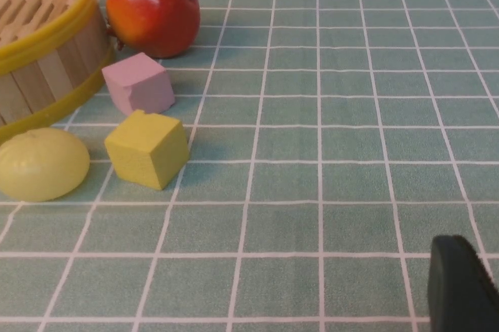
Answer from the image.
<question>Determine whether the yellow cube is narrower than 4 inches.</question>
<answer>Yep.</answer>
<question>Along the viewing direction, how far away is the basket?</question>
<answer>13.1 inches.</answer>
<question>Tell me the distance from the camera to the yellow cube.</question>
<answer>11.3 inches.</answer>
